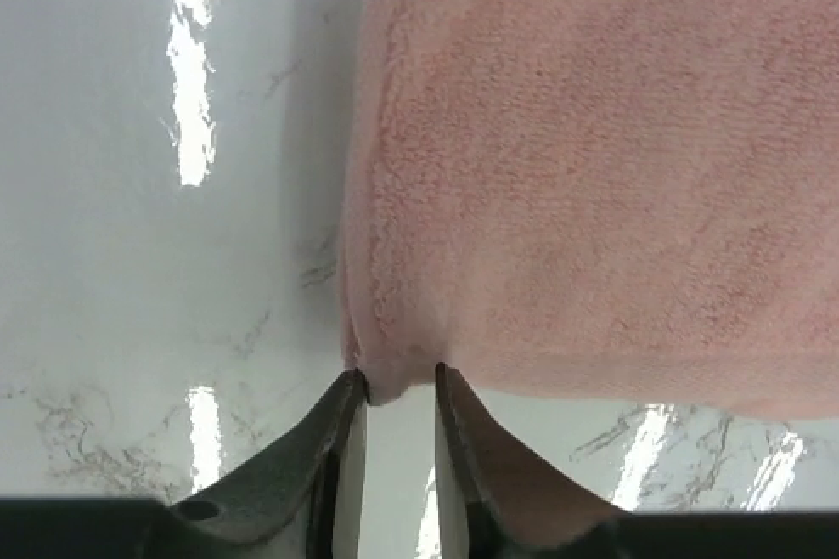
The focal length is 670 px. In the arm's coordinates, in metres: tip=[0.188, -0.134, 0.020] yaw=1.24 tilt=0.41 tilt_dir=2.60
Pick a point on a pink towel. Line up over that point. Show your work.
Pink towel: at (644, 165)
Where the gripper would land: (392, 361)
Offset right in the image ~ 0.053 m
Offset up in the image ~ 0.046 m
Image right, in the arm's axes = (cos(yaw), sin(yaw)) = (cos(1.24), sin(1.24)) = (0.325, 0.946)
Image up, in the arm's axes = (-sin(yaw), cos(yaw)) = (-0.946, 0.325)
Move = offset right * image right + offset up * image up = 0.053 * (0.325, 0.946) + 0.046 * (-0.946, 0.325) = (-0.026, 0.065) m
Target = tip + move = (0.188, -0.134) + (-0.026, 0.065) = (0.162, -0.069) m
Length of the move = sqrt((-0.026)**2 + 0.065**2) = 0.070 m
Lined up already (within 0.02 m)? 0.070 >= 0.02, so no
